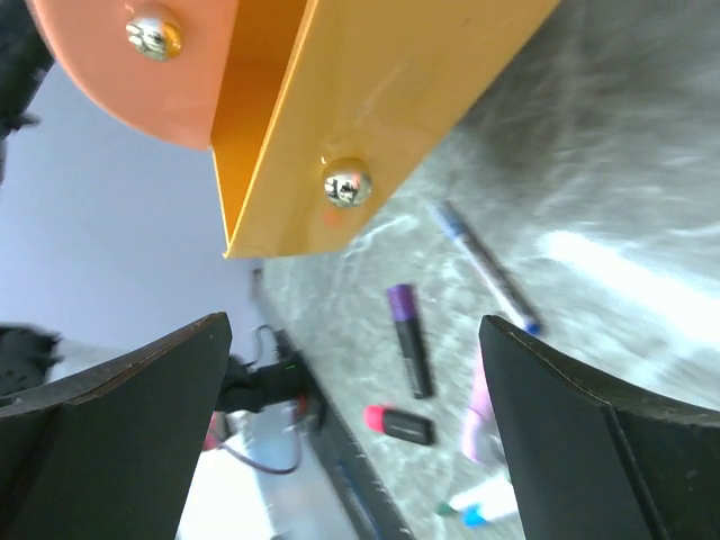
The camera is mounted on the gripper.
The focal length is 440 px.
How far is point [576, 420] from me, looking through this camera in millimeters? Just the number.
Answer: 80
How far does point [699, 101] lie from the point of view of this shot in millimeters? Just the number.
Answer: 196
Point [34, 30] is how far from the camera in millimeters? Just the number.
Answer: 415
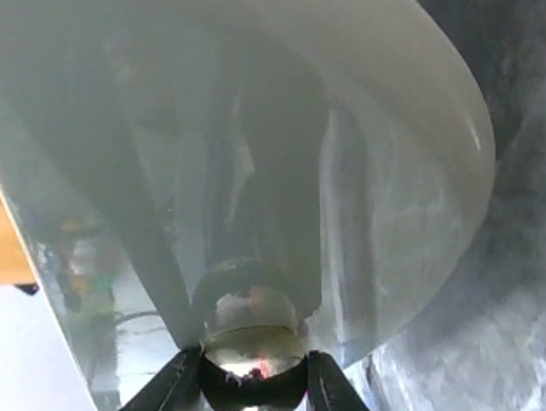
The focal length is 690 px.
How far is point [148, 319] from me, looking through this camera in millimeters? Just the number.
Answer: 135
How far does point [261, 349] lie from the point of view of this shot in millimeters? Just the number.
Answer: 135
Point [446, 307] is how far from the camera in millimeters? Just the number.
Answer: 183
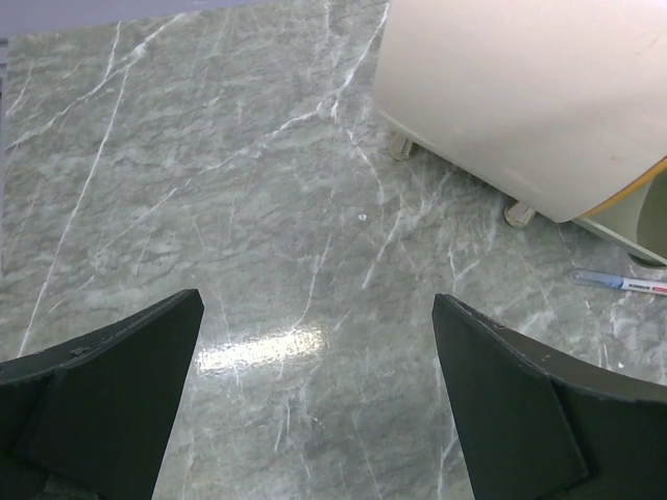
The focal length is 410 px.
How far is point [430, 106] from me, looking through this camera in millimeters? Just the number.
Answer: 264
How far does point [485, 342] lie from the point of view of this shot in millimeters? Just the number.
Answer: 99
Point [338, 36] is how far from the camera in millimeters? Just the number.
Answer: 439
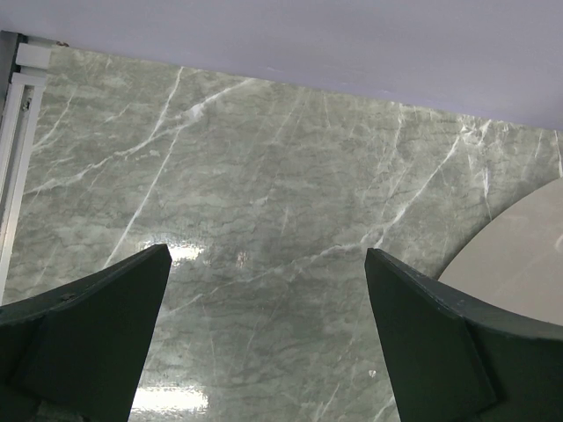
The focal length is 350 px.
How far is point [200, 324] from me, looking through this camera in millimeters? Just the number.
Answer: 302
How far does point [358, 264] lie from the point of view of this shot in millimeters? Just the number.
Answer: 333
Point [259, 186] is how far from the camera in millimeters? Just the number.
Answer: 326
